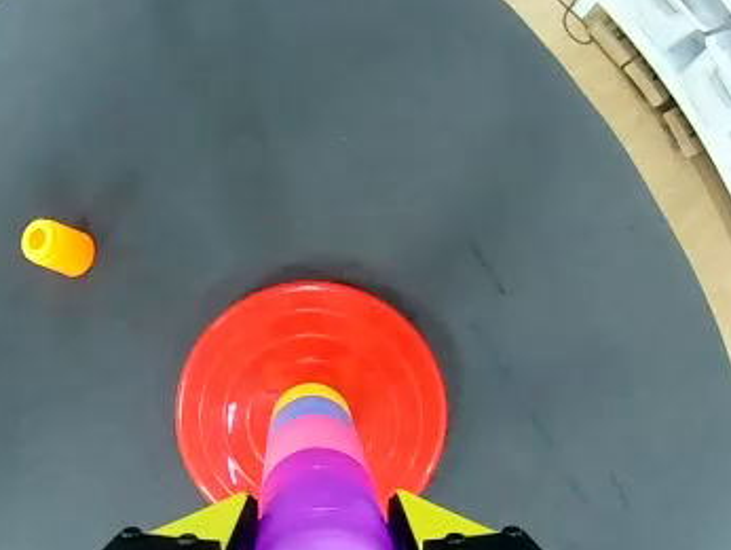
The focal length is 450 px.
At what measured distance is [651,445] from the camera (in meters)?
0.303

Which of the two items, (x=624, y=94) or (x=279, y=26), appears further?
(x=624, y=94)

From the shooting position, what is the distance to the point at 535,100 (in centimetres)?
33.1

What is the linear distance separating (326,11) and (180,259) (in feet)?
0.754

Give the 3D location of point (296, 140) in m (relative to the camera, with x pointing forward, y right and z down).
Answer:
(0.302, -0.047, -0.095)

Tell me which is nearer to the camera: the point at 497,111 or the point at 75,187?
the point at 75,187

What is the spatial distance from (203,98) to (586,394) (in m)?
0.360

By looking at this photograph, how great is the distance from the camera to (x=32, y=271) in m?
0.264

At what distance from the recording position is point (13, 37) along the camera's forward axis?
0.287 meters

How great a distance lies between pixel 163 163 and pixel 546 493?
0.369 metres

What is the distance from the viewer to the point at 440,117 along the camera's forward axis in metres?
0.317

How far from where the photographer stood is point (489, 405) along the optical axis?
0.955ft

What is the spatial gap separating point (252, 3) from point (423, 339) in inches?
11.88

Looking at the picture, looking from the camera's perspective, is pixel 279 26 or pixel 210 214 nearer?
pixel 210 214

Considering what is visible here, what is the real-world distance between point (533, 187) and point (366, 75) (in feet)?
0.491

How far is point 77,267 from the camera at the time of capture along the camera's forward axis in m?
0.258

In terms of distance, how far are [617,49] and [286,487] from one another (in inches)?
63.95

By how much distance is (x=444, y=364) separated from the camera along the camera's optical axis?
11.47 inches

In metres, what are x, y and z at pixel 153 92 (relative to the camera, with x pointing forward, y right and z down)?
(0.295, -0.157, -0.146)

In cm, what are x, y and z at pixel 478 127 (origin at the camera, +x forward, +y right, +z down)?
(32.0, 8.6, -11.3)

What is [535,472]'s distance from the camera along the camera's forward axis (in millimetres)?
288
